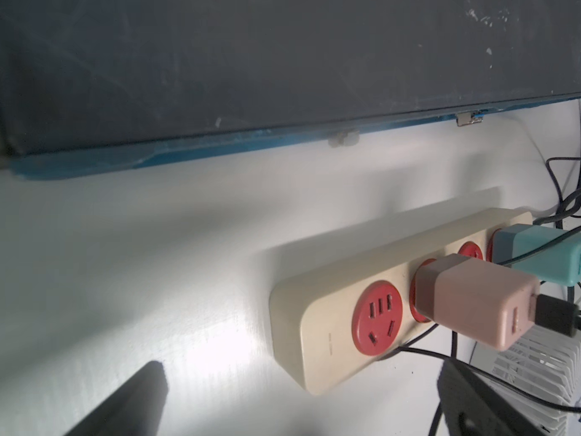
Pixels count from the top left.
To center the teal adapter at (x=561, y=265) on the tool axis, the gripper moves 16.9cm right and 2.5cm down.
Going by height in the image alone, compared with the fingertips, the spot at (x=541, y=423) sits lower.
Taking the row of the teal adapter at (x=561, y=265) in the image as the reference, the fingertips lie below it.
